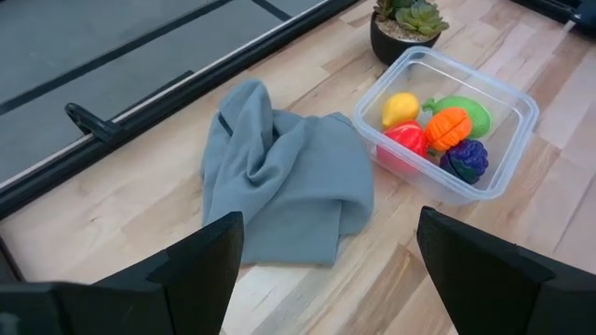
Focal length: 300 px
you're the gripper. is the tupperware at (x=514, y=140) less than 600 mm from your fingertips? yes
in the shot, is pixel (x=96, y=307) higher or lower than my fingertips lower
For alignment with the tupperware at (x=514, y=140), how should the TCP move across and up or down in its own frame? right 228 mm, then down 27 mm
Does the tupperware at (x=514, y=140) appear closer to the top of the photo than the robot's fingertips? yes
